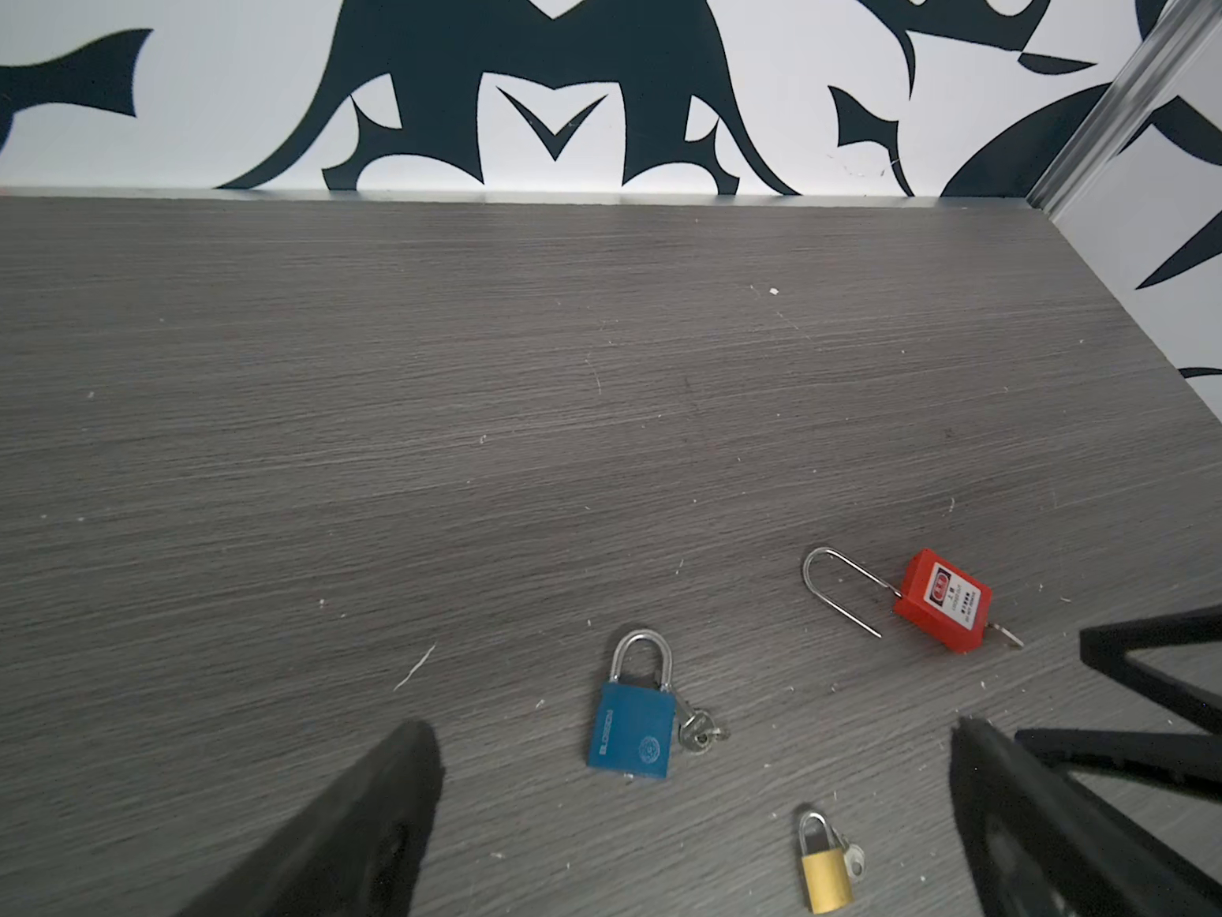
If tape were laid horizontally from the left edge of the picture, which would it reach using less tape, the red padlock at x=939, y=600 or the blue padlock at x=634, y=718?
A: the blue padlock B: the red padlock
Answer: A
If the robot exchanged the positions of the red padlock at x=939, y=600 and the blue padlock at x=634, y=718, would the red padlock at x=939, y=600 appear on the left or right of the blue padlock at x=634, y=718?
A: left B: right
Answer: A
With y pointing up, when moving the mouse from the brass padlock at x=829, y=889 to the red padlock at x=939, y=600, is the vertical offset positive or negative?
A: positive B: negative
Answer: A
If this picture were rotated 90 degrees counterclockwise, which of the brass padlock at x=829, y=889 or the blue padlock at x=634, y=718 would be further left?
A: the blue padlock B: the brass padlock
Answer: A
